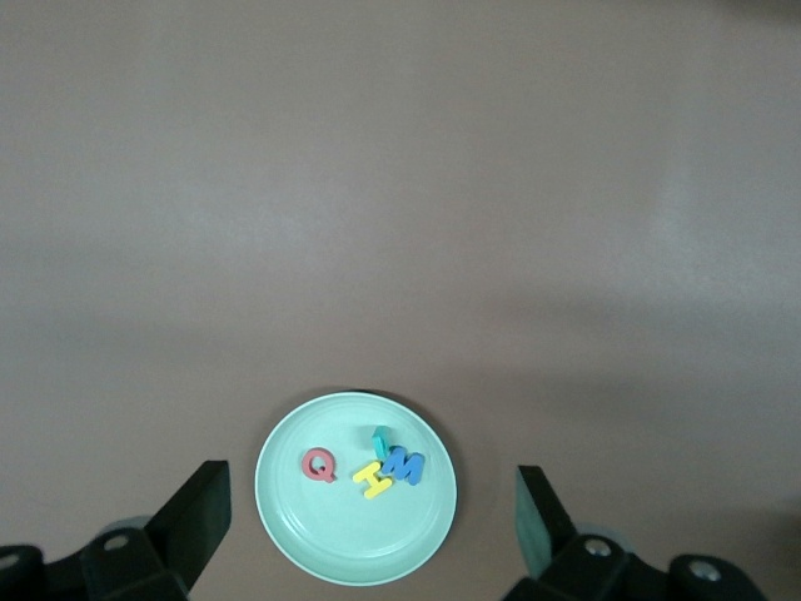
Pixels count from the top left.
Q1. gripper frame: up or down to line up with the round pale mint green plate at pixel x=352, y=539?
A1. down

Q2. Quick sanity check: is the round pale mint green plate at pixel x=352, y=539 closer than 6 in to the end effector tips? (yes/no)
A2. no

